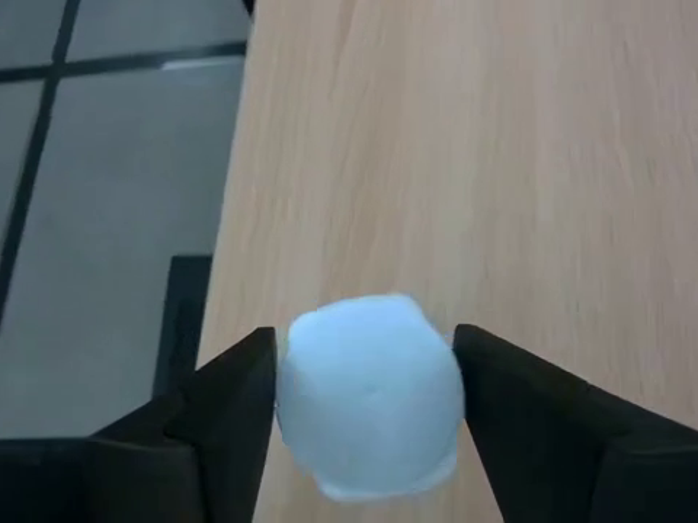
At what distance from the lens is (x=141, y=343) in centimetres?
116.9

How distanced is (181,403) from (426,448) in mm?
49

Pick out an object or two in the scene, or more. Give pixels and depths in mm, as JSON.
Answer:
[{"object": "white bottle", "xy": [370, 392], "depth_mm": 91}]

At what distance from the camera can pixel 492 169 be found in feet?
0.627

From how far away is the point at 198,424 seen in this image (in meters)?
0.061

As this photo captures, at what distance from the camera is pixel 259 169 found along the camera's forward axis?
0.216m

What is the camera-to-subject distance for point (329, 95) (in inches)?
8.55

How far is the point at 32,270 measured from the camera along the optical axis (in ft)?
4.320

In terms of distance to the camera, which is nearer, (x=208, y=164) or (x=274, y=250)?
(x=274, y=250)

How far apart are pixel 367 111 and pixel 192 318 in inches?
18.90

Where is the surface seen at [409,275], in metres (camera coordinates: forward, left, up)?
(0.188, -0.023, -0.006)

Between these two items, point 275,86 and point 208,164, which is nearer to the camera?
point 275,86

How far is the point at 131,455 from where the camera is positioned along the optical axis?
0.042 metres

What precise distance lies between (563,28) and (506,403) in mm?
178

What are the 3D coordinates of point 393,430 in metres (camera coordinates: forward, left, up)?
(0.090, -0.008, -0.032)

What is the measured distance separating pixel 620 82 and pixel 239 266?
0.171 metres

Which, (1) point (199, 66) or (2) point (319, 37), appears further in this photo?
(1) point (199, 66)

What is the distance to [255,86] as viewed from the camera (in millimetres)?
229
